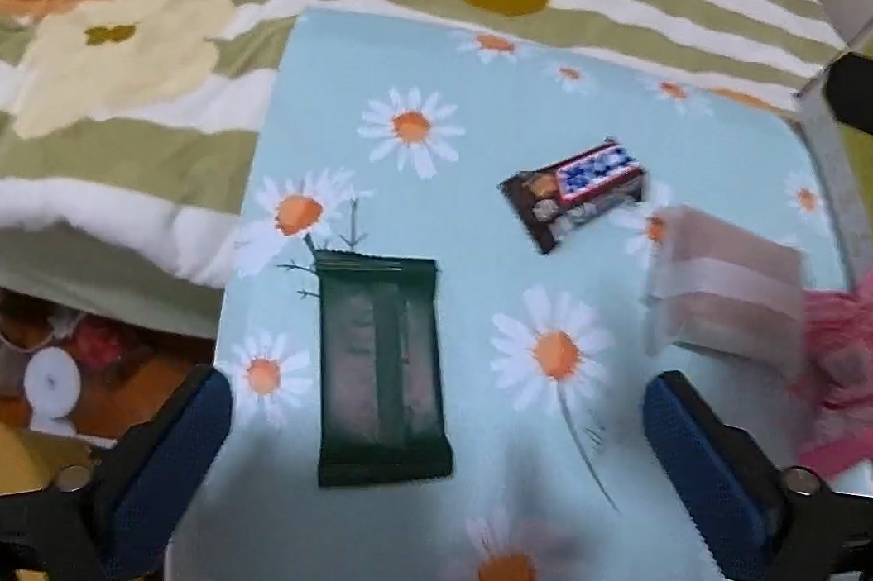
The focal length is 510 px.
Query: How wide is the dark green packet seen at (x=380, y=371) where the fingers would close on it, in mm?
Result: About 50 mm
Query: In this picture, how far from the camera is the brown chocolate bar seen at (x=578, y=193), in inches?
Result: About 9.5 in
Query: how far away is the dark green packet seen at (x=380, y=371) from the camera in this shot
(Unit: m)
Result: About 0.201 m
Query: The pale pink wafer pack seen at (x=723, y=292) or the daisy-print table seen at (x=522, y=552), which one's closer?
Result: The daisy-print table
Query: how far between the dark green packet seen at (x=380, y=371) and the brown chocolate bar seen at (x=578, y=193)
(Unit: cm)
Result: About 12.5 cm
